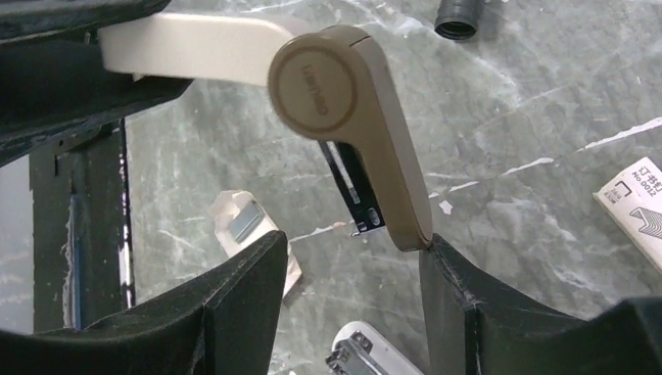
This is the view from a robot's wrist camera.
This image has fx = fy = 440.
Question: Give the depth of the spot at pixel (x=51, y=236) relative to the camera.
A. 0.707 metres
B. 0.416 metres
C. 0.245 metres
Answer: B

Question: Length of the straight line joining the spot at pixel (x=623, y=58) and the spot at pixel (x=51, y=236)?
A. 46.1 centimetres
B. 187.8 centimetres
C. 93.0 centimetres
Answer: A

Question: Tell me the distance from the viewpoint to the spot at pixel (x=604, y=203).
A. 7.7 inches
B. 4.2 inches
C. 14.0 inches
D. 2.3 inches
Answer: A

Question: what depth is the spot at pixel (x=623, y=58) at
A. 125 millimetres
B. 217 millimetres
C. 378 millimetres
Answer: B

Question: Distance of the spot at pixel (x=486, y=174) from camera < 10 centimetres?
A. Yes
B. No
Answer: B

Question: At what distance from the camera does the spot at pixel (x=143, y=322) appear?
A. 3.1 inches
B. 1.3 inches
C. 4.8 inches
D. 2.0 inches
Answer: A

